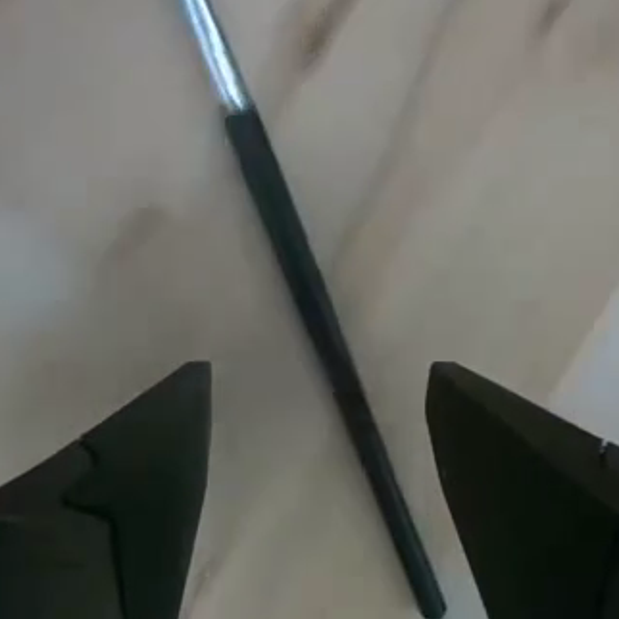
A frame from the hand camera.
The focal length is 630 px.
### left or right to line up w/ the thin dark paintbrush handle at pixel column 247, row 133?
Left.

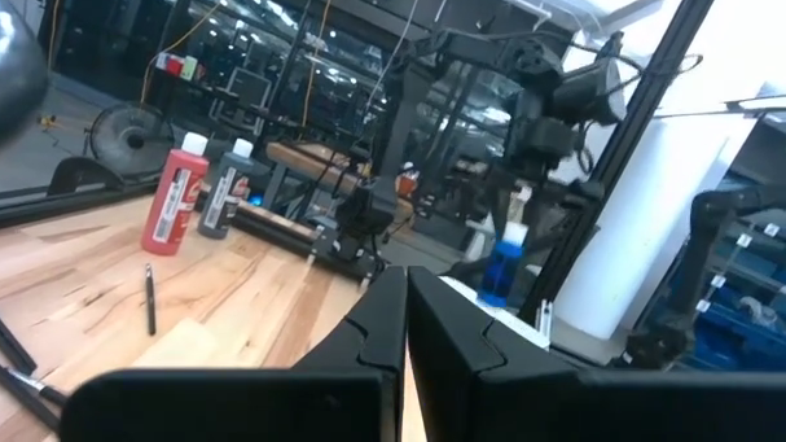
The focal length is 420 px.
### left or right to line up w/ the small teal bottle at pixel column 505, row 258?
Right.

